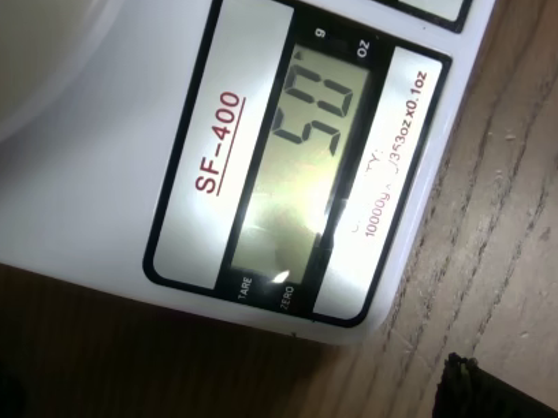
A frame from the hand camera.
<question>Distance the end effector must still advance to come level with the scale @ <134, 148>, in mm? Write numbers in words.</question>
<answer>twenty-three millimetres</answer>
<question>In which lateral direction, left or right, does the scale @ <134, 148> sit relative to the gripper?</question>
<answer>left</answer>
